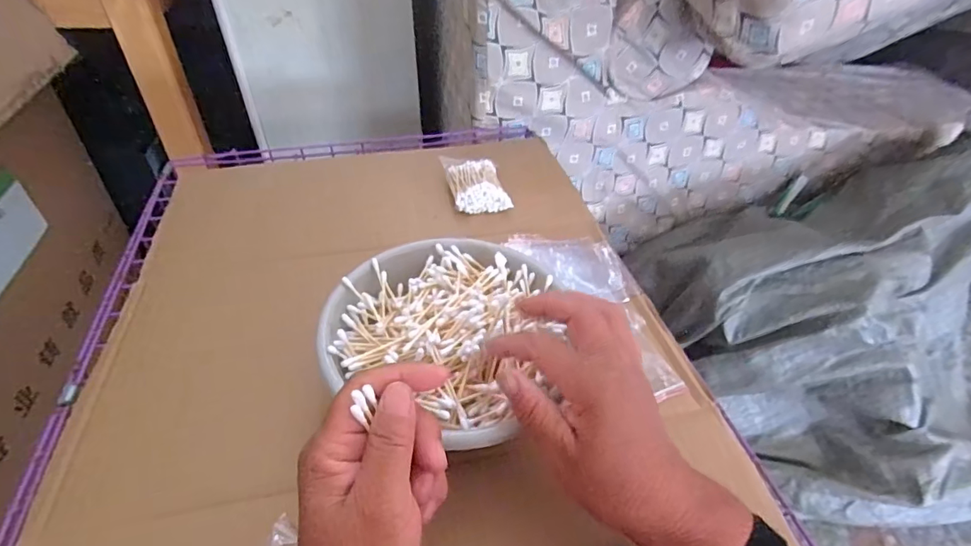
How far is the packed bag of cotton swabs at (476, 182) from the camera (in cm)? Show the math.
Edges: (440, 156), (513, 207)
True size ≈ 10.7 cm
Size in the image = √((513 - 440)² + (207 - 156)²) = 89 px
Focal length ≈ 490 px
Depth = focal length × true size / size in the image = 490 × 10.7 / 89 = 58.9 cm
